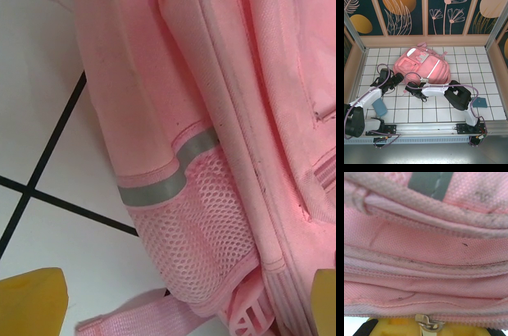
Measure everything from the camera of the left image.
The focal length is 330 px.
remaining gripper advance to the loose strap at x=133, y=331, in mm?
54 mm.
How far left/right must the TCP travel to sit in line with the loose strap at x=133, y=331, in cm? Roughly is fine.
Left: 3 cm.
